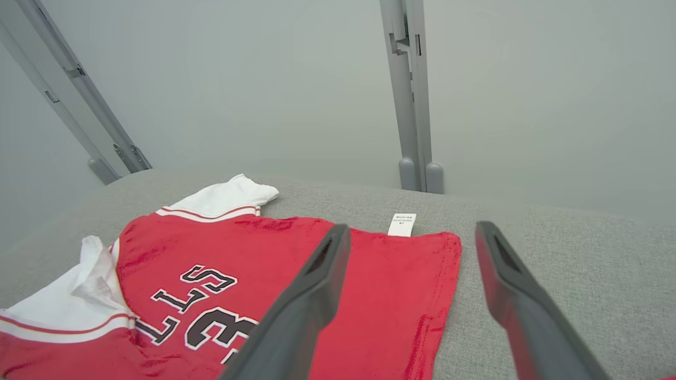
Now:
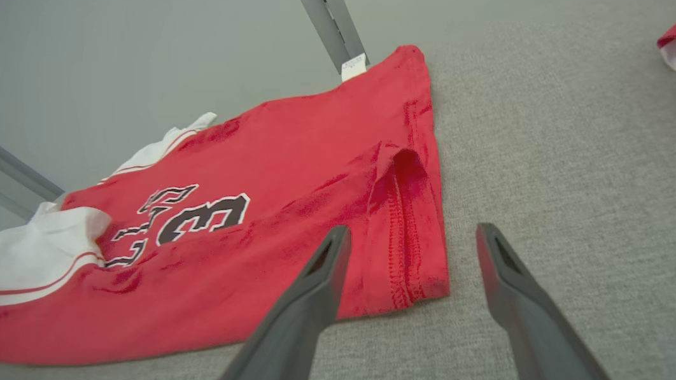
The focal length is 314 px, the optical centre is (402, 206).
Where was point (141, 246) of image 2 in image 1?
[172, 326]
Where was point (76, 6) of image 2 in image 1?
[204, 17]
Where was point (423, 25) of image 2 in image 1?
[490, 147]
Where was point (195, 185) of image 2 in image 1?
[234, 279]
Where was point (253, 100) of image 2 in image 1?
[319, 143]
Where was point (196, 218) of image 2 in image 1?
[223, 327]
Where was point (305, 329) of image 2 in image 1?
on the gripper
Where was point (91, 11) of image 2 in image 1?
[215, 26]
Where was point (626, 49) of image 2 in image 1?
[627, 353]
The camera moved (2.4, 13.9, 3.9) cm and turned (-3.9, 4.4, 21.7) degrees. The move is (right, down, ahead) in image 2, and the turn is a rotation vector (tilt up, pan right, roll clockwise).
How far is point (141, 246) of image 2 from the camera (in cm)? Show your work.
Match in image 1: (172, 326)
Lens distortion: too large to triangulate
Depth ≈ 24.5 cm
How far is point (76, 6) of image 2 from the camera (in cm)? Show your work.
Match in image 1: (204, 17)
Lens distortion: too large to triangulate
Depth ≈ 58.2 cm
